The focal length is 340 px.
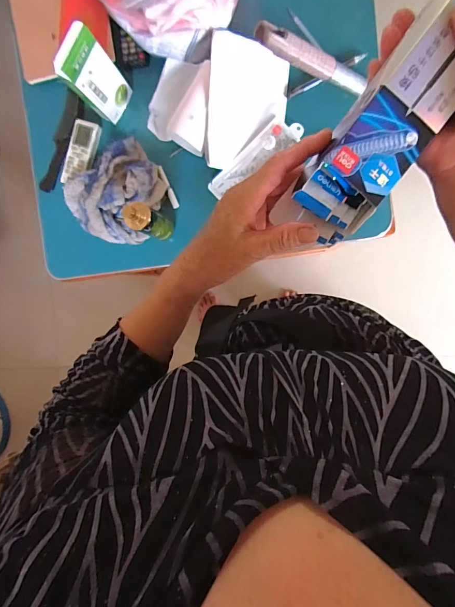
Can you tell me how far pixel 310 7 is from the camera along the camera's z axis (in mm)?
607

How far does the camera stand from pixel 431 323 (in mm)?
1103

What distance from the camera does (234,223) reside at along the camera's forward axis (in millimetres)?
280

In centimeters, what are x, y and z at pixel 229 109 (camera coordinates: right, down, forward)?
(0.3, -33.4, 59.8)

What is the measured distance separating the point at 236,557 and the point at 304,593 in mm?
33

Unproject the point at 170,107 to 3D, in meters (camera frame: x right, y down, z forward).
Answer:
(-0.107, -0.367, 0.649)

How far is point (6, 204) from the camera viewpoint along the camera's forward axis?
1.613 m

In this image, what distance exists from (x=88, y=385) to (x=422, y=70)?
38.4 cm

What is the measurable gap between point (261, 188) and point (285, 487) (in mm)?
212

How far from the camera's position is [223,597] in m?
0.143

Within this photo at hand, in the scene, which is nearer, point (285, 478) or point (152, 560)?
point (152, 560)

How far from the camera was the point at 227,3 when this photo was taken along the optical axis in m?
0.546

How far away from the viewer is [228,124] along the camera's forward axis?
1.975 ft

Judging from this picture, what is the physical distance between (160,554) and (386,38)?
395 mm

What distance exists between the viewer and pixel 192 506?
0.579 ft

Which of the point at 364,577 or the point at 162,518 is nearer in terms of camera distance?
the point at 364,577

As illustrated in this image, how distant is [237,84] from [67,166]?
13.70 inches

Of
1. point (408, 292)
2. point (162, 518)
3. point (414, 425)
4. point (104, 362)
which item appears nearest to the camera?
point (162, 518)

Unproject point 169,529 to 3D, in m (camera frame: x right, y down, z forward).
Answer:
(-0.029, 0.112, 0.168)

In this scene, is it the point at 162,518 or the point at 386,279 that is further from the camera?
the point at 386,279

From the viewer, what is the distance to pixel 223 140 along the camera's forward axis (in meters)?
0.604

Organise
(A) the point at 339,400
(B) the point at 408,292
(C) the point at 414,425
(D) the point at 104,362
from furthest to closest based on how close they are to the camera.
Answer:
(B) the point at 408,292
(D) the point at 104,362
(A) the point at 339,400
(C) the point at 414,425

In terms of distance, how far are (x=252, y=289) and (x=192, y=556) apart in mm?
1174
